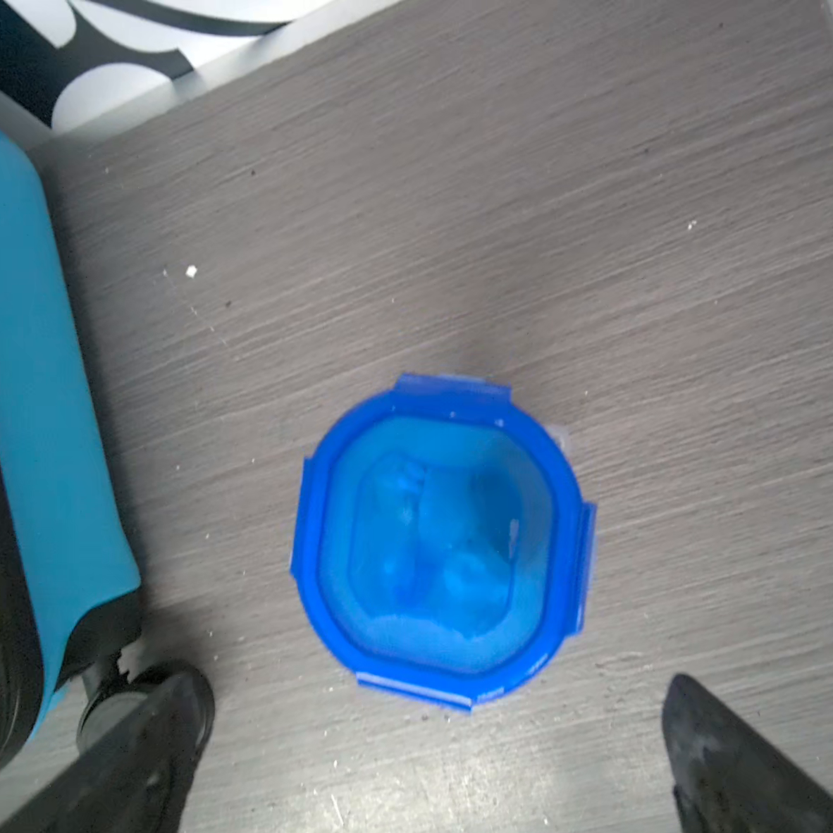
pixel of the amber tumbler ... not in frame
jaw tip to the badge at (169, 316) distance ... not in this picture
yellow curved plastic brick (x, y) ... yellow curved plastic brick not visible
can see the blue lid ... yep
